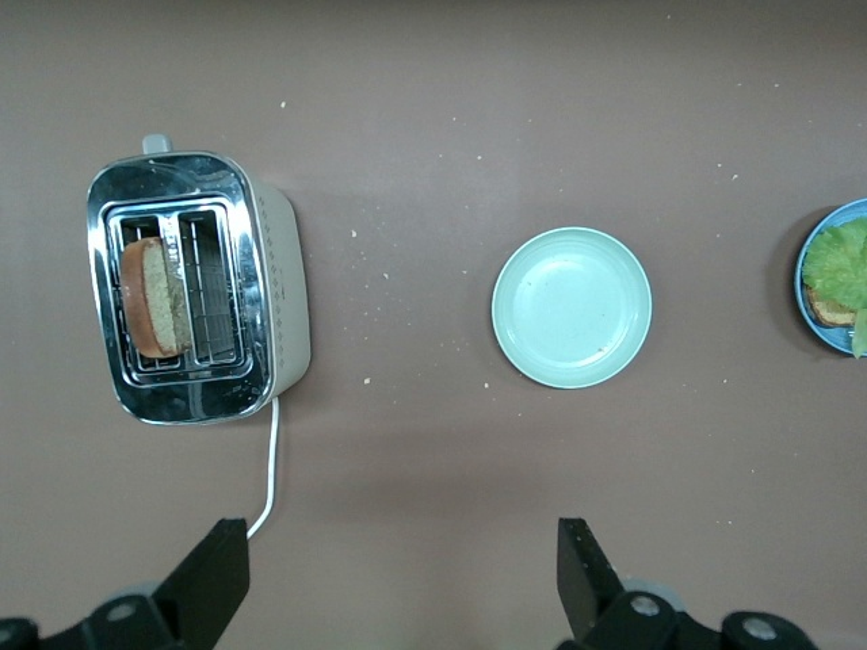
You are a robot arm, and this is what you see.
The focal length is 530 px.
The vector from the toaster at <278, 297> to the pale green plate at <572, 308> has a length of 355 millimetres.
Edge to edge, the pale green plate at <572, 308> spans 196 millimetres.
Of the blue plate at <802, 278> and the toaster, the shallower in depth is the toaster.
